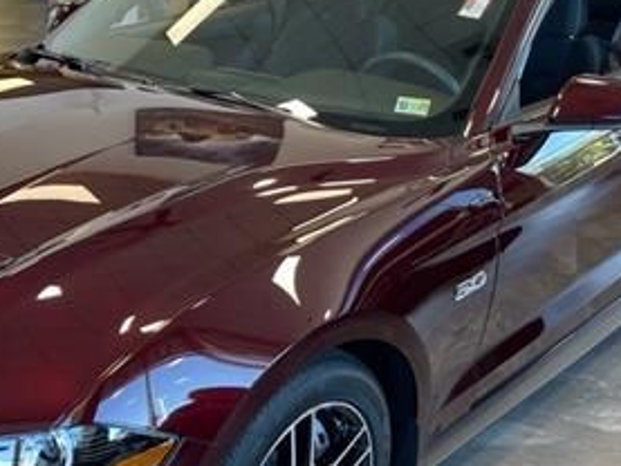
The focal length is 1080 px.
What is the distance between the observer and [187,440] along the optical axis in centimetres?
161

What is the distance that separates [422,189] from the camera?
7.05 feet

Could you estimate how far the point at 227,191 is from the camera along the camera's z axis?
1992 millimetres

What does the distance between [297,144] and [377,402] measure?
1.81ft

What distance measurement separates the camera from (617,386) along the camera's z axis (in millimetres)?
3373

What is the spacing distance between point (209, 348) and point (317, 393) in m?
0.30

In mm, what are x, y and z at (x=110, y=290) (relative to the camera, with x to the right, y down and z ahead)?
(-314, 90, 1678)

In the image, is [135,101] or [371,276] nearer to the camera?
[371,276]

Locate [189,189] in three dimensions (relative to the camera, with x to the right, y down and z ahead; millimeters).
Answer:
(-224, -81, 1989)

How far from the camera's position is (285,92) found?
2518 millimetres

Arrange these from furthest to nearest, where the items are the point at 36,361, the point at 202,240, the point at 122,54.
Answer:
the point at 122,54
the point at 202,240
the point at 36,361

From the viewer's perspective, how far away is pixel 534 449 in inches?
117

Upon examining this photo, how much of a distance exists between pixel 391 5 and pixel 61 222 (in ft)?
3.66

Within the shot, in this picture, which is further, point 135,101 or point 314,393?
point 135,101

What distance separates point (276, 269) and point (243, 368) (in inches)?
8.1

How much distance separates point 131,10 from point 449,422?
1402 mm

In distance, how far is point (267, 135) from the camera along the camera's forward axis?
2281mm

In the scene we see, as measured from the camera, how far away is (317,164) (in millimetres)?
2151

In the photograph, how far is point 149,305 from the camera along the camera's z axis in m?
1.66

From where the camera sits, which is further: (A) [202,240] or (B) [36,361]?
(A) [202,240]

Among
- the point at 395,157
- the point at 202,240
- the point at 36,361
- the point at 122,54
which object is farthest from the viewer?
the point at 122,54

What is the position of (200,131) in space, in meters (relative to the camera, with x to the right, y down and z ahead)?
(-0.23, -0.22, 2.29)

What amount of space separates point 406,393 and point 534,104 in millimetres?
786
